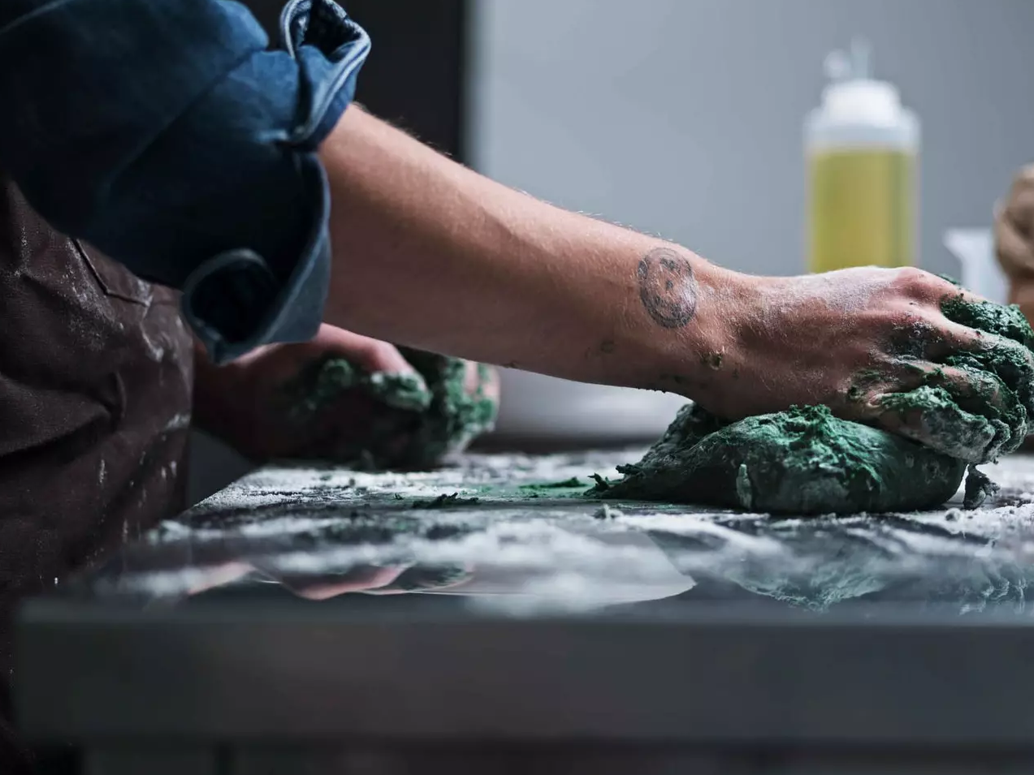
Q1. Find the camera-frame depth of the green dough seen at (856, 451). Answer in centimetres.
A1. 85.8 cm

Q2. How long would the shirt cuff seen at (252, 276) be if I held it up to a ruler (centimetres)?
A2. 15.7 cm

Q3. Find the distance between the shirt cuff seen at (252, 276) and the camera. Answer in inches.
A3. 31.2 in

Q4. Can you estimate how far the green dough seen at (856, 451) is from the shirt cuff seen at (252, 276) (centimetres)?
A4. 28.9 cm

